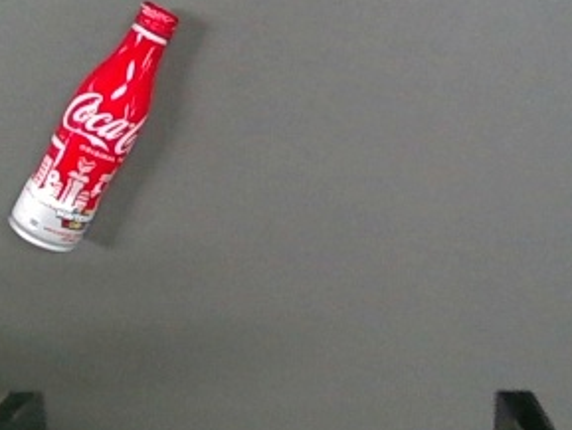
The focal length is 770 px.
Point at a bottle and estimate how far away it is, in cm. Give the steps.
Location: (105, 117)
Edge pixels: (35, 245), (163, 8)
Size in pixels = √((163 − 35)² + (245 − 8)²) = 269 px
Physical size ≈ 18.9 cm
Distance from the camera = focal length × physical size / size in pixels = 770 × 18.9 / 269 = 54.1 cm
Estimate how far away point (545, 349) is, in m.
0.604
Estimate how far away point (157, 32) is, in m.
0.528
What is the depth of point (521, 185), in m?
0.585
